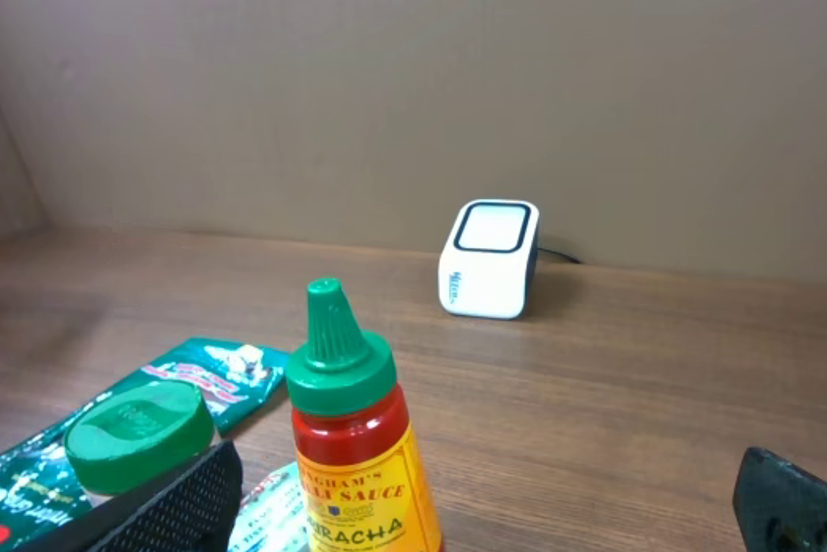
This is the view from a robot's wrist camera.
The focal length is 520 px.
Is the fingertip distance to the bottle @ (375, 529) shorter than 6 inches? -> Yes
Left/right offset of the package @ (266, 546) with respect to the end effector? Roughly is fine. -> 4 inches to the left
Determine whether the green packet @ (38, 499) is positioned to the right of the gripper in the frame. -> No
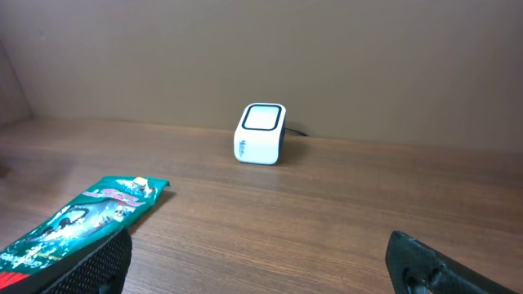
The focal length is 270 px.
Is the fingertip distance to the green packet @ (109, 207) shorter than 9 inches? -> No
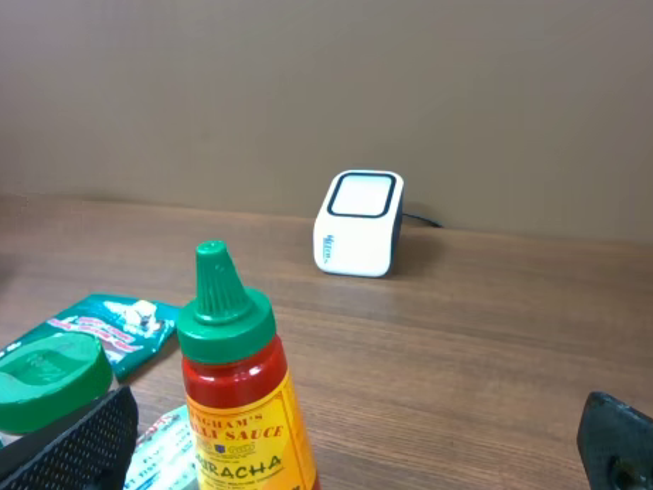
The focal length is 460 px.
Is the fingertip distance to the package @ (162, 465) shorter than 20 inches? -> Yes
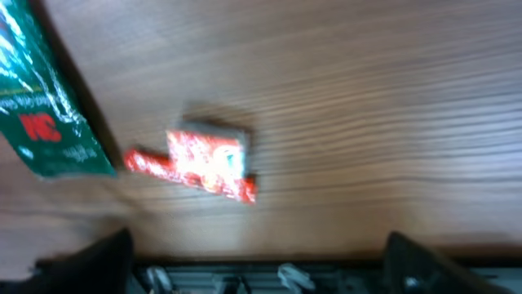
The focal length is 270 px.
Is the fingertip distance to the green packet @ (46, 129) shorter than 20 inches? -> Yes
